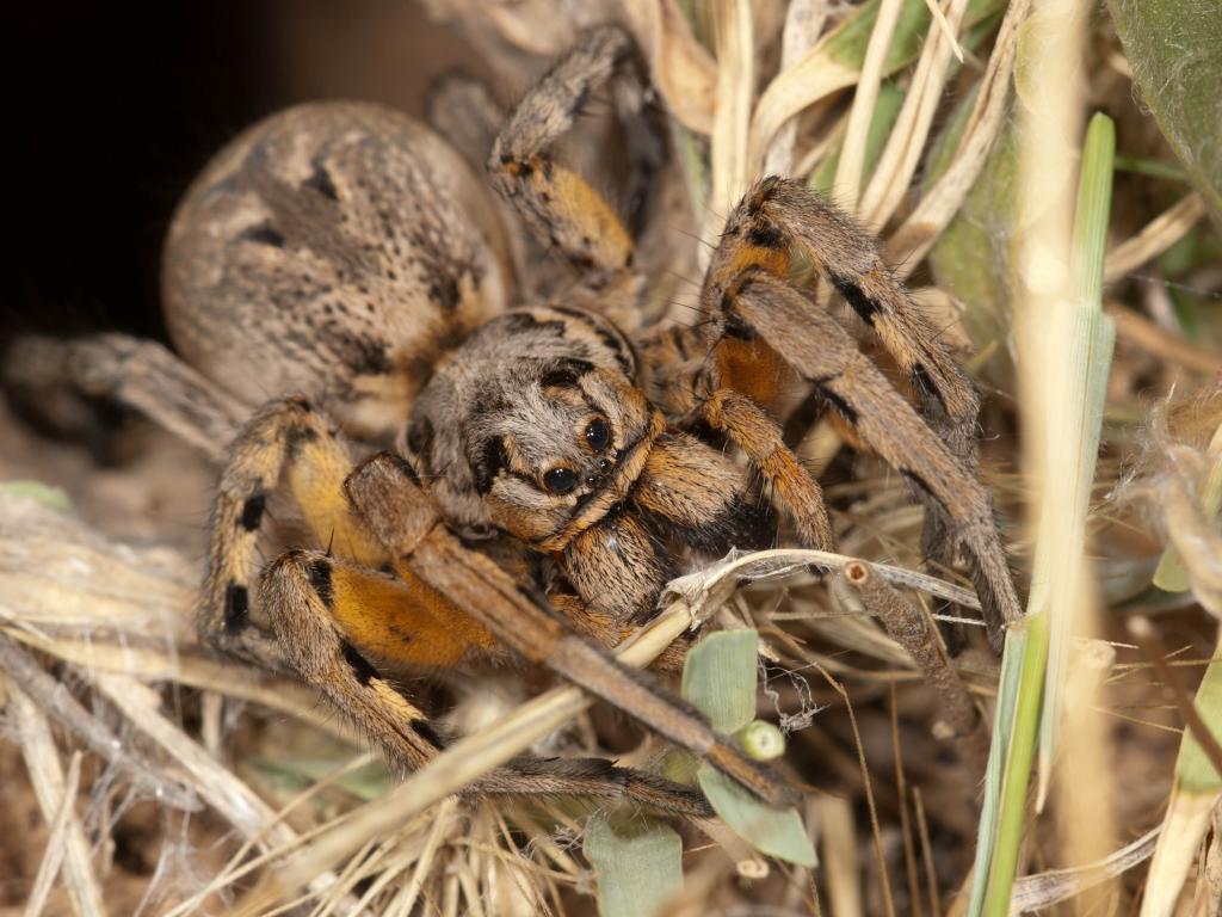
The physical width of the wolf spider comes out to 3.8 cm.
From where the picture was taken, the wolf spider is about 7.3 cm away.
